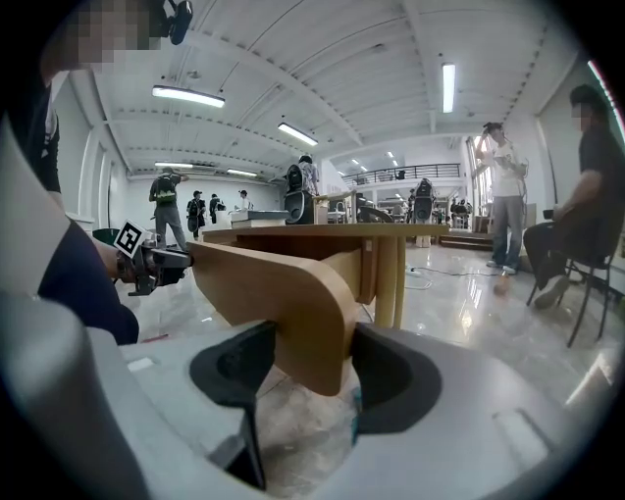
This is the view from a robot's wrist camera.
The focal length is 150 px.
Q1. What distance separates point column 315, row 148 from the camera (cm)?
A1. Somewhere near 423 centimetres.

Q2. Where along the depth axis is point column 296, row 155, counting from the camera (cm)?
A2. It's about 444 centimetres away.

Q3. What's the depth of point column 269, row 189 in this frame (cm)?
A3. Close to 622 centimetres.

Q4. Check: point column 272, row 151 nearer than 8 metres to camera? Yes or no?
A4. Yes.

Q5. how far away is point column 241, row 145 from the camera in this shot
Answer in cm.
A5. I'd say 358 centimetres.

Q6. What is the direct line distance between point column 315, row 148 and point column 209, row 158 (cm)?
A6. Straight line: 346 centimetres.

